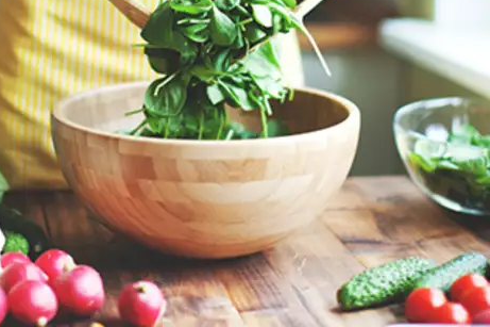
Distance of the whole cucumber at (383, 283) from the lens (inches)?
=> 46.6
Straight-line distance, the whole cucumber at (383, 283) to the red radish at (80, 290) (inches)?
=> 10.0
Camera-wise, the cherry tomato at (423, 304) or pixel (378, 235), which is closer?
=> cherry tomato at (423, 304)
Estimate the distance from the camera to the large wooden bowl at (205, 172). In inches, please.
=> 46.7
